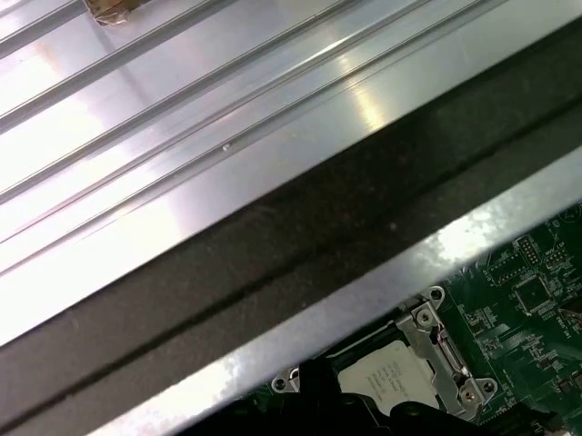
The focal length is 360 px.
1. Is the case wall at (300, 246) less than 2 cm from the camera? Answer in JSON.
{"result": false}
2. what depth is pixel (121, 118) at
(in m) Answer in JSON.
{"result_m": 0.213}
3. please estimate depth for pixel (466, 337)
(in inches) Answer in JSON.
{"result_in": 7.4}
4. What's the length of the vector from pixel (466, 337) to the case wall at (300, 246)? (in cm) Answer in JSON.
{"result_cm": 18.2}
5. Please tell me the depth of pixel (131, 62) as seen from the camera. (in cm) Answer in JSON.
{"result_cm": 21.3}
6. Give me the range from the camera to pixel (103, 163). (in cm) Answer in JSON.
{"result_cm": 21.3}
